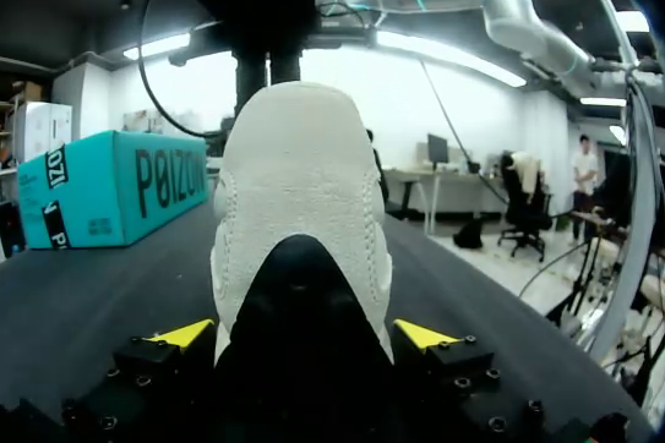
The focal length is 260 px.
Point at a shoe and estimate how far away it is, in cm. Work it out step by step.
Pixel: (299, 173)
Opposite edges: (220, 222), (383, 220)
Span in pixels = √((383 - 220)² + (222 - 220)²) = 163 px
True span ≈ 5.9 cm
Distance from the camera = focal length · true span / span in pixels = 260 · 5.9 / 163 = 9.4 cm
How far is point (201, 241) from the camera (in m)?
0.31
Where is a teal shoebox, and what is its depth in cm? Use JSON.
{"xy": [103, 190], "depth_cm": 26.0}
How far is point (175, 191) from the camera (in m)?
0.45
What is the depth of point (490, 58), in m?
2.31
